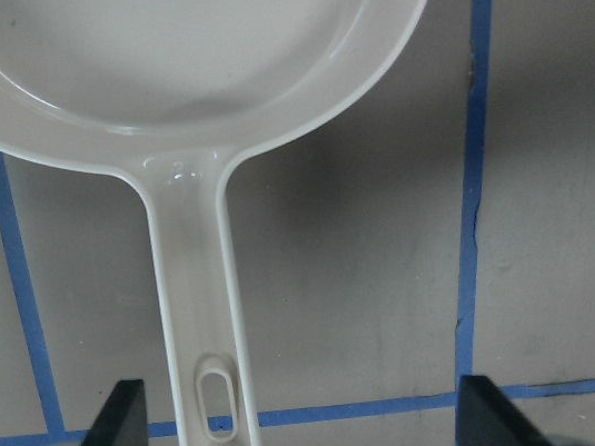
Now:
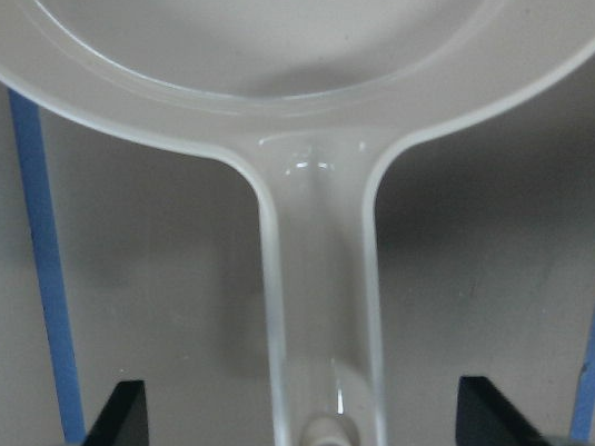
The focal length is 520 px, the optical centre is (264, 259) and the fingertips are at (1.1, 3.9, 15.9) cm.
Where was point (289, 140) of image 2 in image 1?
[165, 158]
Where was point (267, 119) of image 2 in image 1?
[154, 144]
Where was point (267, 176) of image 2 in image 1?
[150, 187]
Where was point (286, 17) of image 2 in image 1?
[181, 63]
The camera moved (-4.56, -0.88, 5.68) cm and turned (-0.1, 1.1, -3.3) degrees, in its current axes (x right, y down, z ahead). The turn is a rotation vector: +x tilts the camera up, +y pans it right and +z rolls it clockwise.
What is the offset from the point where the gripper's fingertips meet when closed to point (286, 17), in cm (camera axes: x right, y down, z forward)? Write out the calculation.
Match in image 1: (181, 63)
Lens distortion: small
Corrected for the turn = (181, 63) rotated by (0.1, -1.1, 3.3) degrees = (182, 57)
Shift in x = 182 - 286 = -104 px
Pixels from centre = 182 - 264 = -82 px
Depth = (focal length * move right - pixels from centre * move ahead) / shift = (520 * (-4.56) - (-82) * 5.68) / (-104) = (-2371.2 - (-465.76)) / (-104) = -1905.44 / (-104) = 18.3 cm
Right of the camera = (x - centre x) * depth / focal length = (286 - 264) * 18.3 / 520 = 0.8 cm
Down from the camera = (y - centre y) * depth / focal length = (17 - 259) * 18.3 / 520 = -8.5 cm
From the fingertips = (right, down, depth) - fingertips = (0.8, -8.5, 18.3) - (1.1, 3.9, 15.9) = (-0.3, -12.4, 2.4) cm
Between the fingers? no
